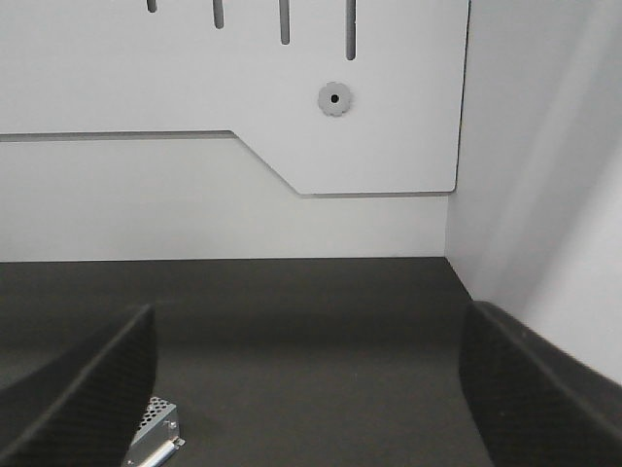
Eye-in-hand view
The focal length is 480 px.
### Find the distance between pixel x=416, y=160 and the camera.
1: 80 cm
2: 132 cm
1

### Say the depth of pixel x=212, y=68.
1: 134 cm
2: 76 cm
2

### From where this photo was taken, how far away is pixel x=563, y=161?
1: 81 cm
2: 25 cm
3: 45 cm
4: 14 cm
3

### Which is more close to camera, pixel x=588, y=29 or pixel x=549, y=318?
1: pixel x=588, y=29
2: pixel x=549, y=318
1

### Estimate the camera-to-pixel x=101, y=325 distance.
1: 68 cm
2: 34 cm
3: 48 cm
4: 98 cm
1

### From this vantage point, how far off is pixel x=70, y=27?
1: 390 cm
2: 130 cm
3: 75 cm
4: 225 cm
3

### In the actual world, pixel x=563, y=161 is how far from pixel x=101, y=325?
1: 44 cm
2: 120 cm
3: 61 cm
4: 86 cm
3

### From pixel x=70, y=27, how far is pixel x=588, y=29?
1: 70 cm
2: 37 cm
1

